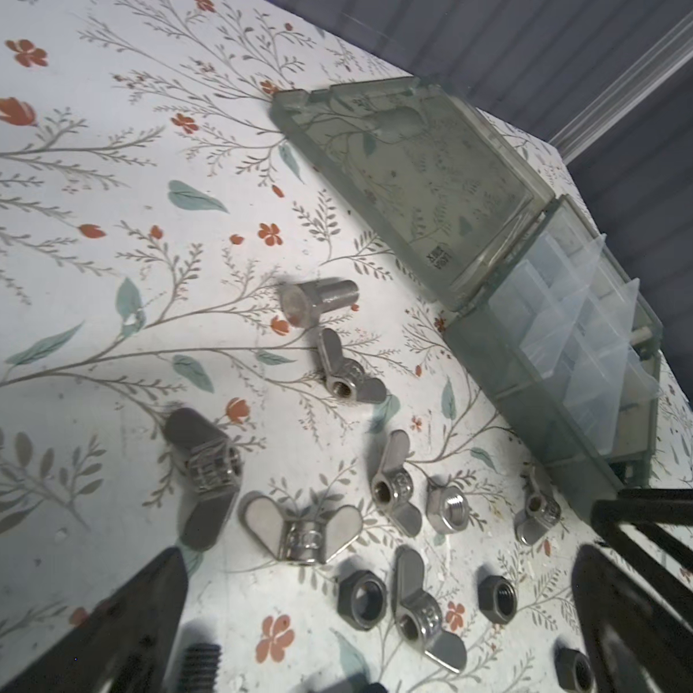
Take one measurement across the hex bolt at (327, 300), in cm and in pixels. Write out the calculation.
Physical span ≈ 5.0 cm
Opposite edges: (282, 309), (358, 295)
Apparent span = √((358 - 282)² + (309 - 295)²) = 77 px
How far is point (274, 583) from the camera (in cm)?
17.3
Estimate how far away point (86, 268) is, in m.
0.178
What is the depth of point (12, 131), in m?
0.182
